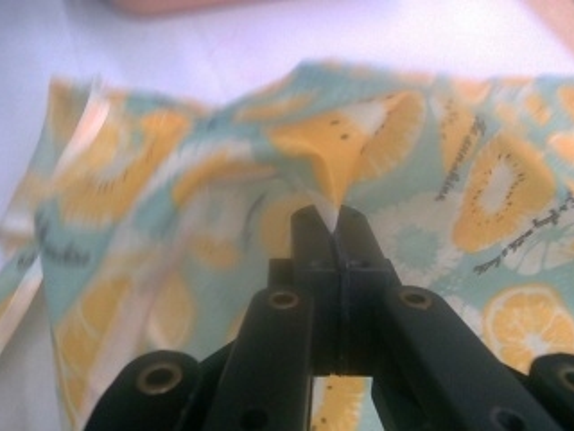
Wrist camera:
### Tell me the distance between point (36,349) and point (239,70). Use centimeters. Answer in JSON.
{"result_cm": 22.1}

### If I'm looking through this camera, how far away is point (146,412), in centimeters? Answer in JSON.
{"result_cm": 5.0}

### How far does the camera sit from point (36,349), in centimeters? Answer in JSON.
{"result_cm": 20.0}

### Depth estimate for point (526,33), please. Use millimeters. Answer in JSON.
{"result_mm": 350}

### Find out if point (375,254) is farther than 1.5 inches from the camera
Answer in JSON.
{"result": true}

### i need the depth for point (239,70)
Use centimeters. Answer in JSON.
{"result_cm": 29.4}

